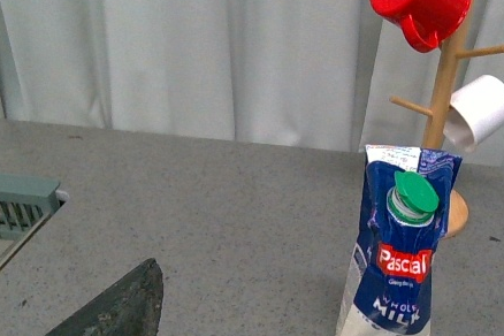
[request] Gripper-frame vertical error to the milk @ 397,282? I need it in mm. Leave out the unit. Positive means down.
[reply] 123
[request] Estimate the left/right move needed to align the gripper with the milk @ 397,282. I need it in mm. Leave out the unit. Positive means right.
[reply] 45
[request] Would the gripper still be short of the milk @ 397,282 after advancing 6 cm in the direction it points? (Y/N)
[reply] Y.
